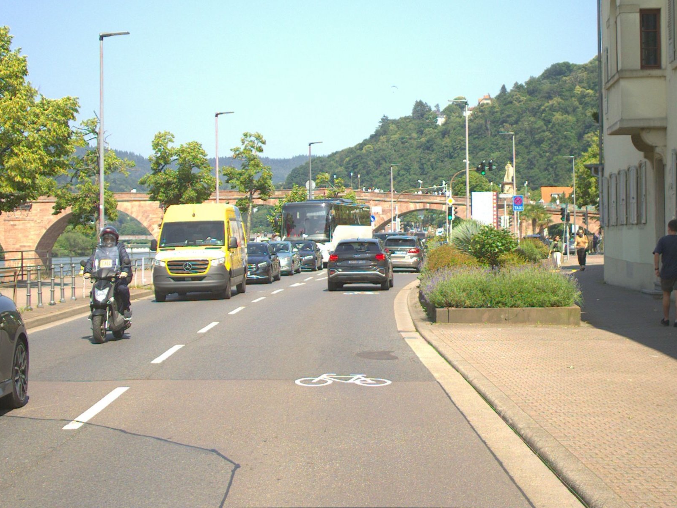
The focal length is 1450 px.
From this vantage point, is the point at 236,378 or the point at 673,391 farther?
the point at 236,378

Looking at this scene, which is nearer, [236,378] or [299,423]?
[299,423]

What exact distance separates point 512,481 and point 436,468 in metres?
0.69

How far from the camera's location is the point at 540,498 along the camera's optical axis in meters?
8.58

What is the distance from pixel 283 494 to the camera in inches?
336

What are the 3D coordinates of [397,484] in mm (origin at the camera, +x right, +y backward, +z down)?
(366, -9012, 1420)

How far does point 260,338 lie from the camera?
2148cm

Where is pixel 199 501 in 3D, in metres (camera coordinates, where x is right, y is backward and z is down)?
(-0.80, -8.31, 1.40)

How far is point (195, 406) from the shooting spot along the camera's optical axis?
42.1ft

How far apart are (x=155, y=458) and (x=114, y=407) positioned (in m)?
3.11

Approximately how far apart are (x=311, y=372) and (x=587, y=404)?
14.1ft

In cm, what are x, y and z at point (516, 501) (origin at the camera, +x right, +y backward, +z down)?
(103, -835, 142)

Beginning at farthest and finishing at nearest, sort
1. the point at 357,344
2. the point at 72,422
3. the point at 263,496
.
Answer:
the point at 357,344
the point at 72,422
the point at 263,496

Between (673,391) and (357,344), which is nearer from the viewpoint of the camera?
(673,391)

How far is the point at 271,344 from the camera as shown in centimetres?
2043

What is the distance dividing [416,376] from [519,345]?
403 cm

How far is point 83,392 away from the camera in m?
14.0

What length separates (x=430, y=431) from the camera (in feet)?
37.6

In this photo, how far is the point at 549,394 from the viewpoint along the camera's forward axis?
13.7 metres

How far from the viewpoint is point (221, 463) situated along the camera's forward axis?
9.58 metres

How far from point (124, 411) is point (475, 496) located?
15.9ft

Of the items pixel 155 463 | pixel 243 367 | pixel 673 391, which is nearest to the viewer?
pixel 155 463

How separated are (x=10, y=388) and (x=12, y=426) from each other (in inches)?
29.2
